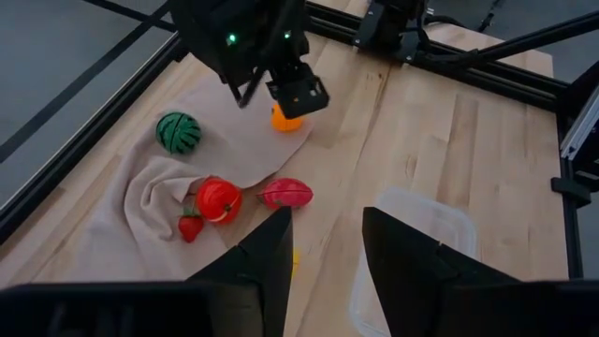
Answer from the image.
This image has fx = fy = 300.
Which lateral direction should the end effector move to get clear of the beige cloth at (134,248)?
Right.
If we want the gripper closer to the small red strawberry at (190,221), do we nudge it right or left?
Left.
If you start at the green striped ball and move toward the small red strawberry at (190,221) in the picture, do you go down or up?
Down.
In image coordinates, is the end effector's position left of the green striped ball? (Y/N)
N.
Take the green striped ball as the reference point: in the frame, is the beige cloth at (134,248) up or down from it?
Down.
